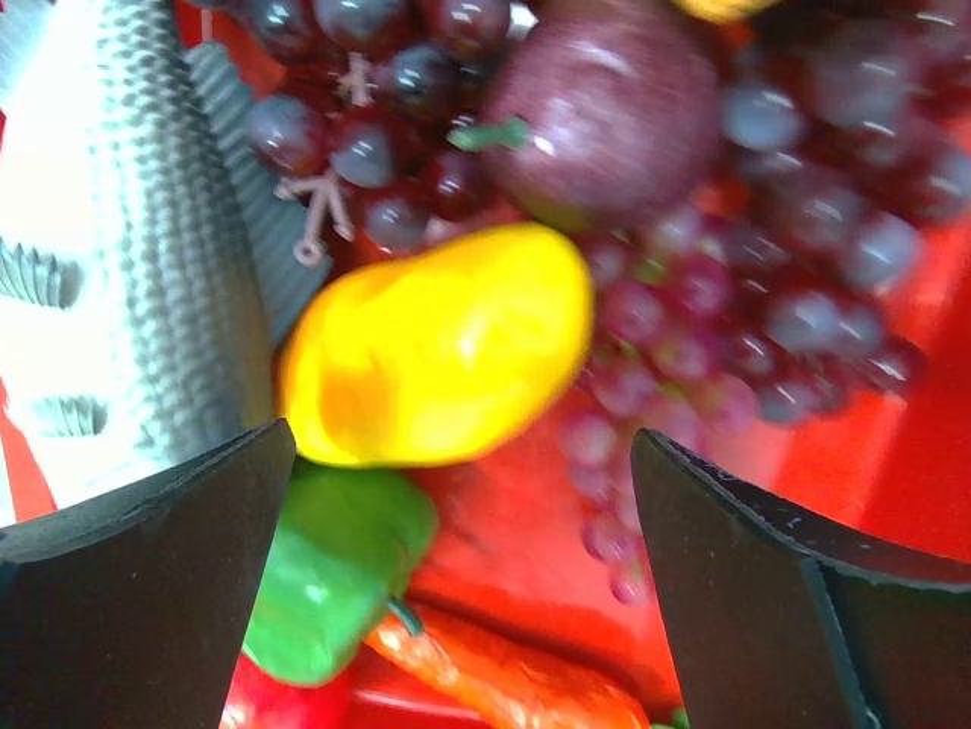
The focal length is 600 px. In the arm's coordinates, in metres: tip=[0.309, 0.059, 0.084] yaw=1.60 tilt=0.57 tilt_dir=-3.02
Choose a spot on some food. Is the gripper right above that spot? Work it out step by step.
Food: pixel (422, 357)
Where the gripper would land: (460, 438)
Error right in the image ≈ -0.009 m
Error up in the image ≈ 0.019 m
Image right, in the arm's axes = (cos(yaw), sin(yaw)) = (cos(1.60), sin(1.60)) = (-0.029, 1.000)
Image up, in the arm's axes = (-sin(yaw), cos(yaw)) = (-1.000, -0.029)
Move = error right * image right + error up * image up = -0.009 * (-0.029, 1.000) + 0.019 * (-1.000, -0.029) = (-0.019, -0.010) m
Target = tip + move = (0.309, 0.059) + (-0.019, -0.010) = (0.290, 0.049) m
Length of the move = sqrt((-0.019)^2 + (-0.010)^2) = 0.021 m
Lined up (within 0.02 m)? 0.021 >= 0.02, so no
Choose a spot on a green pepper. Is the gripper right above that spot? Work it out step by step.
Green pepper: pixel (355, 530)
Where the gripper would land: (460, 438)
Error right in the image ≈ -0.034 m
Error up in the image ≈ -0.041 m
Image right, in the arm's axes = (cos(yaw), sin(yaw)) = (cos(1.60), sin(1.60)) = (-0.029, 1.000)
Image up, in the arm's axes = (-sin(yaw), cos(yaw)) = (-1.000, -0.029)
Move = error right * image right + error up * image up = -0.034 * (-0.029, 1.000) + (-0.041) * (-1.000, -0.029) = (0.042, -0.033) m
Target = tip + move = (0.309, 0.059) + (0.042, -0.033) = (0.351, 0.026) m
Length of the move = sqrt(0.042^2 + (-0.033)^2) = 0.053 m
Lined up (within 0.02 m)? 0.053 >= 0.02, so no
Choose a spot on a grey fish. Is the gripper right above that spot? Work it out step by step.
Grey fish: pixel (153, 281)
Where the gripper would land: (460, 438)
Error right in the image ≈ -0.071 m
Error up in the image ≈ 0.039 m
Image right, in the arm's axes = (cos(yaw), sin(yaw)) = (cos(1.60), sin(1.60)) = (-0.029, 1.000)
Image up, in the arm's axes = (-sin(yaw), cos(yaw)) = (-1.000, -0.029)
Move = error right * image right + error up * image up = -0.071 * (-0.029, 1.000) + 0.039 * (-1.000, -0.029) = (-0.037, -0.072) m
Target = tip + move = (0.309, 0.059) + (-0.037, -0.072) = (0.272, -0.013) m
Length of the move = sqrt((-0.037)^2 + (-0.072)^2) = 0.081 m
Lined up (within 0.02 m)? 0.081 >= 0.02, so no
